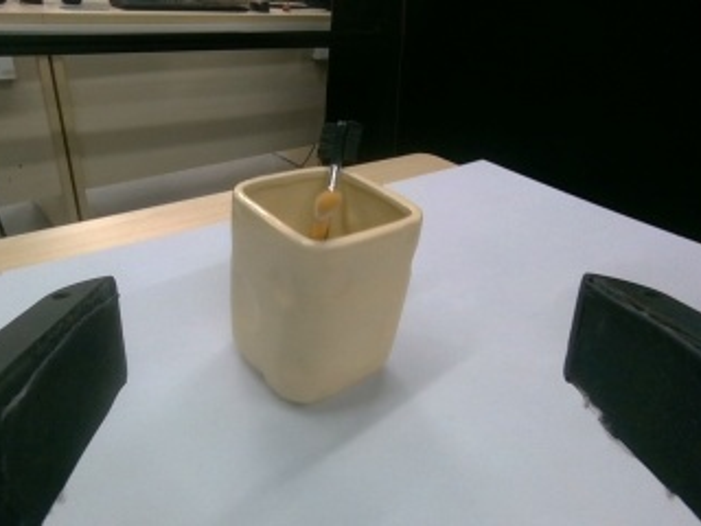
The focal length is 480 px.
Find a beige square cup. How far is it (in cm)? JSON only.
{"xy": [316, 290], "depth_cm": 22.2}
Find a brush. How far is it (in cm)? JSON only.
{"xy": [338, 141], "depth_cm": 28.4}
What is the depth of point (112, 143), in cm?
144.1
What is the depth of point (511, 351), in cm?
32.7
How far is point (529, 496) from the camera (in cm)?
23.5
